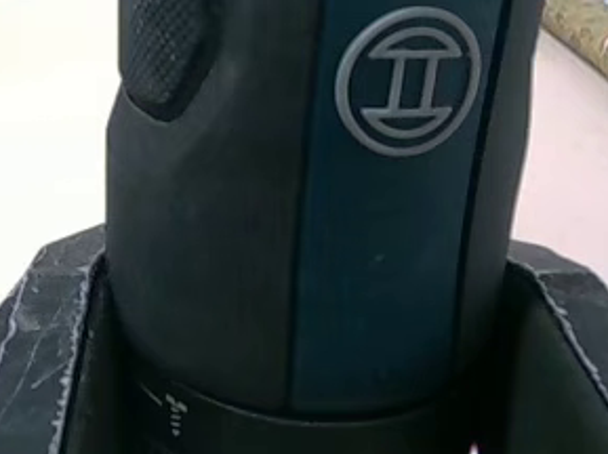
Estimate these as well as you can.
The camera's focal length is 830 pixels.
spatial distance the electric screwdriver seen at (339,78) to the spot at pixel (325,358): 2.3 centimeters.
the spot at pixel (325,358) distance from viewpoint: 6.9 centimeters.
the electric screwdriver seen at (339,78) distance from viewpoint: 6.0 centimeters.
measured depth of the spot at pixel (297,345): 6.8 centimeters.
Distance (the spot at pixel (411,291), the spot at pixel (478,436)): 2.6 centimeters.
camera depth of the spot at pixel (411,291): 6.9 centimeters.
the spot at pixel (478,436) range from camera: 8.8 centimeters.
viewer distance to the spot at pixel (352,72): 6.0 centimeters.
